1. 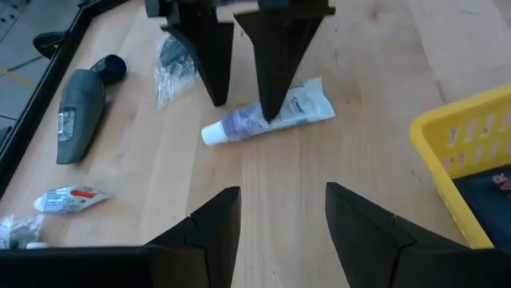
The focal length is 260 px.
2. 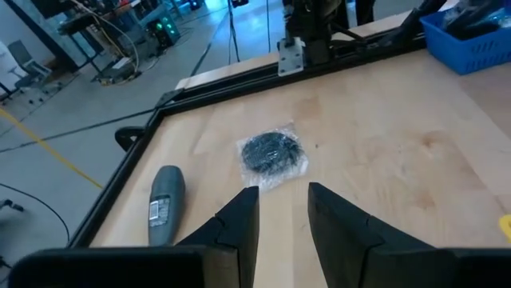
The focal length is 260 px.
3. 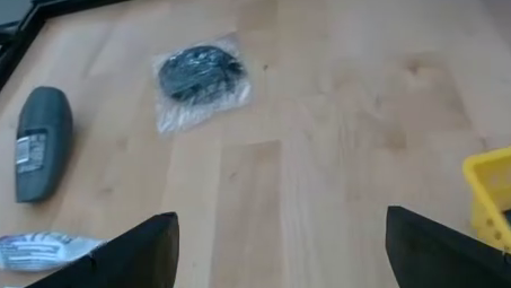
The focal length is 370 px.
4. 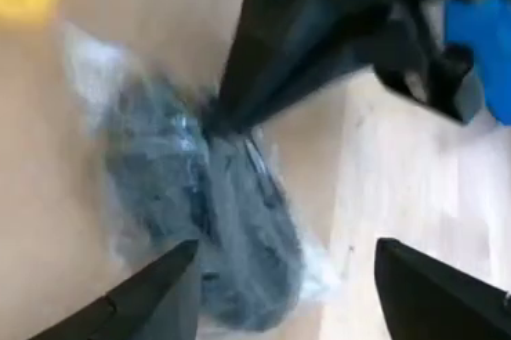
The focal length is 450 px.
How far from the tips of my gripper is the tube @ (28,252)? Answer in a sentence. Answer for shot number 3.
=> I'd put it at 9.4 inches.
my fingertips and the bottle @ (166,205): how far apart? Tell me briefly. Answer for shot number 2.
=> Roughly 10.3 inches.
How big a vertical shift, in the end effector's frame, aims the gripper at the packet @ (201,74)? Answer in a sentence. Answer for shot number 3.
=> You need 0.3 inches up.
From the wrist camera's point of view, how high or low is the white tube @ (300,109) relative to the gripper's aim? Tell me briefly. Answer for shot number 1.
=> Target offset 0.6 inches up.
